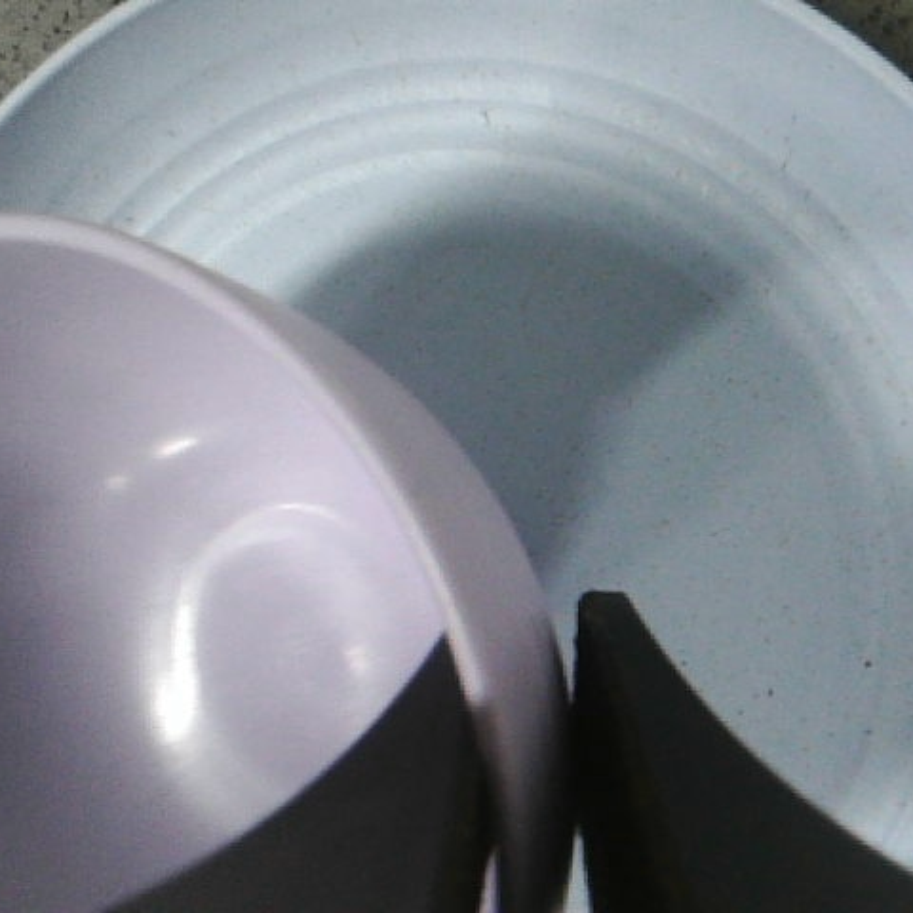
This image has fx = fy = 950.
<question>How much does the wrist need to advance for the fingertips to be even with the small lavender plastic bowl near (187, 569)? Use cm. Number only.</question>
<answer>4.5</answer>
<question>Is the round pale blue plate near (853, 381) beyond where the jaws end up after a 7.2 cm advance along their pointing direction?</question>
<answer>no</answer>
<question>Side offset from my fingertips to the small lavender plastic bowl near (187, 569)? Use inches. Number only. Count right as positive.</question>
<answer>-2.5</answer>
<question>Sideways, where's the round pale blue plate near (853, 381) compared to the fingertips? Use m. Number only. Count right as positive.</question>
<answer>0.053</answer>
